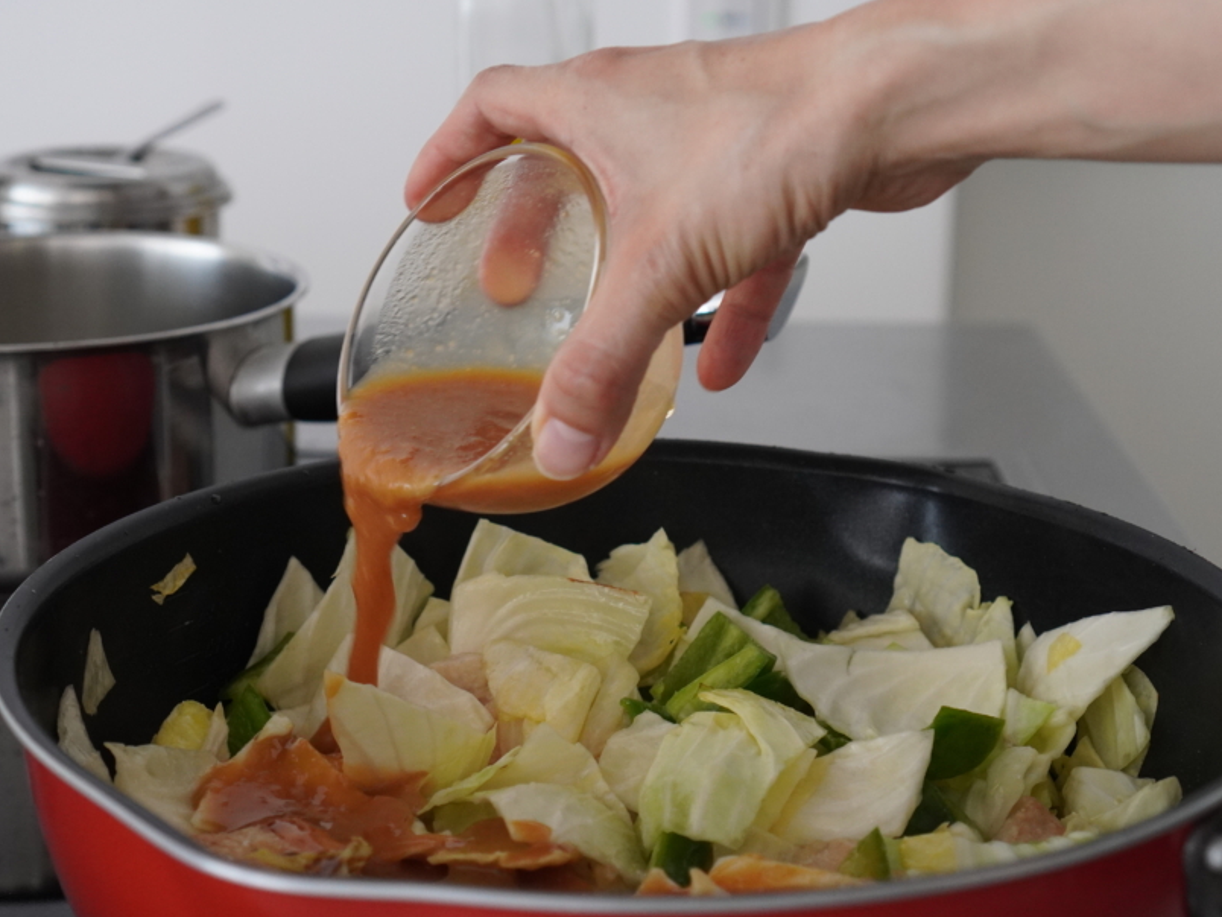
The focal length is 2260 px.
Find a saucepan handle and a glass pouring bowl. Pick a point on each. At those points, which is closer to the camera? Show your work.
Saucepan handle: pixel (318, 367), depth: about 67.4 cm
Glass pouring bowl: pixel (500, 312), depth: about 60.0 cm
Comparison: 60.0 < 67.4
Closer: glass pouring bowl
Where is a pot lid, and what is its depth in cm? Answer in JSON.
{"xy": [96, 187], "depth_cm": 88.0}
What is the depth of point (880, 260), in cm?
124.0
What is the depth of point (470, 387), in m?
0.600
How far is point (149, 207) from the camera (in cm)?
88.3
